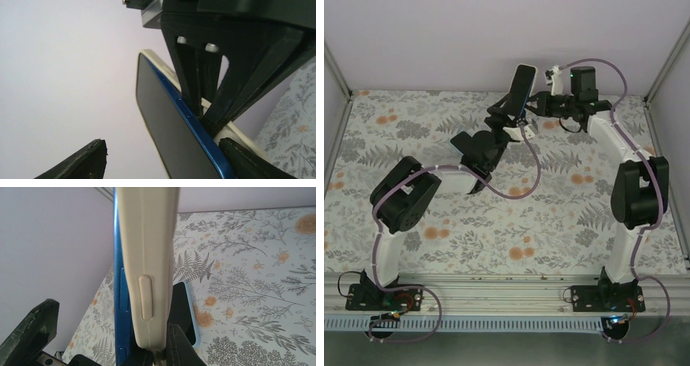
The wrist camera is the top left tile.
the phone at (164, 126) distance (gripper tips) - 0.041m
